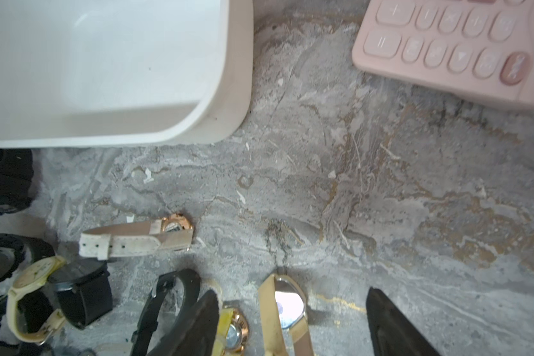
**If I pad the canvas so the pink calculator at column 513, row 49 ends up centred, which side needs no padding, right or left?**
left

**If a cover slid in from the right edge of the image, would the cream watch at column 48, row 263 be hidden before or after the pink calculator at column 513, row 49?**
after

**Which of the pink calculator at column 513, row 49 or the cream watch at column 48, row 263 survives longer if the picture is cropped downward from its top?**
the cream watch

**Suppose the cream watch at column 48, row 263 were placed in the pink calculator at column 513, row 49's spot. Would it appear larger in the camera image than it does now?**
yes

